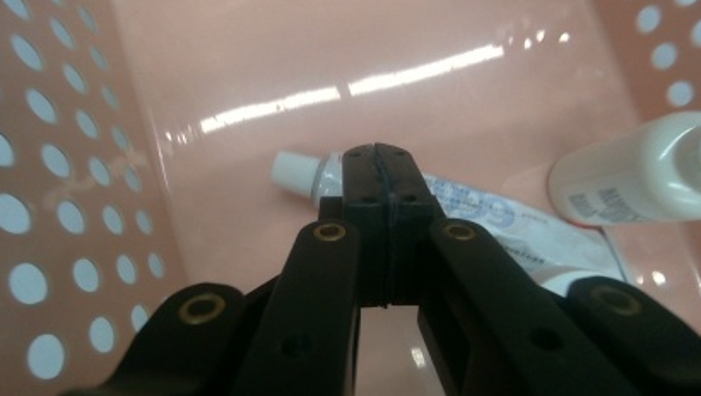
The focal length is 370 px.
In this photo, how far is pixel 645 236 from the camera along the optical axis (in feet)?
0.486

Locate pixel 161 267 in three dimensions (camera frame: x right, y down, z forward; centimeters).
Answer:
(-6.5, 2.4, 12.8)

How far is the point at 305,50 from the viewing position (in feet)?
0.505

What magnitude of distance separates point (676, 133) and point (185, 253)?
6.41 inches

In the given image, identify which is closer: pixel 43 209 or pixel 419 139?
pixel 43 209

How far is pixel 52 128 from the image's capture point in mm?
99

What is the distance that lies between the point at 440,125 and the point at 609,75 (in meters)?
0.075

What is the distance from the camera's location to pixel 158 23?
0.504 ft

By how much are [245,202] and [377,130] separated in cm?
6.0

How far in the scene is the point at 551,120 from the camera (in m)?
0.152

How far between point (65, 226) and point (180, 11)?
10.5 centimetres

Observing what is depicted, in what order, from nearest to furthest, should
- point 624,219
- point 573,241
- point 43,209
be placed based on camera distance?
point 43,209 < point 624,219 < point 573,241

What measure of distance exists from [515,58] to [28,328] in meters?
0.177

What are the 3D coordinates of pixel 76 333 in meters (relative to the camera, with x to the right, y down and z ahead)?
(-0.063, 0.031, 0.085)

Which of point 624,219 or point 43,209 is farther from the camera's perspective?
point 624,219

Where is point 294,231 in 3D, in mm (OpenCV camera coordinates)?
(-22, 13, 147)

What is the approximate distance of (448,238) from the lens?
0.073 meters

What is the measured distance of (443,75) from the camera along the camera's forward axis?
0.504 feet

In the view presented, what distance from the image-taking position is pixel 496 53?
0.155 m

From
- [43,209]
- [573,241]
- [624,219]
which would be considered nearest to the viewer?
[43,209]

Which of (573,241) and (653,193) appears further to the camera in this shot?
(573,241)

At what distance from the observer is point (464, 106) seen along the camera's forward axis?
0.153 meters

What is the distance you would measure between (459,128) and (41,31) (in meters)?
0.142
